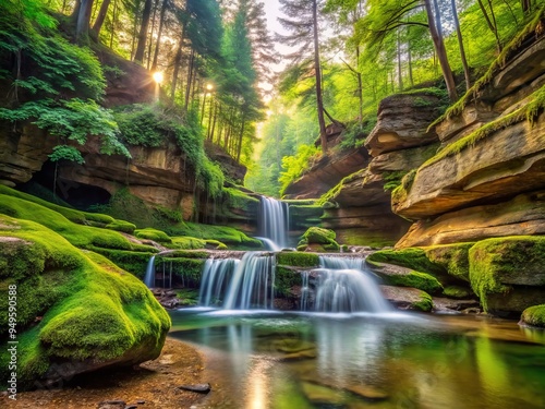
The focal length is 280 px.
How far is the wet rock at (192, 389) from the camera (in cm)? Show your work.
Edges: (179, 389), (211, 387)
Actual size ≈ 32.1 cm
Apparent size = √((211 - 179)² + (389 - 387)²) = 32 px
Depth = focal length × actual size / apparent size = 280 × 32.1 / 32 = 280.9 cm
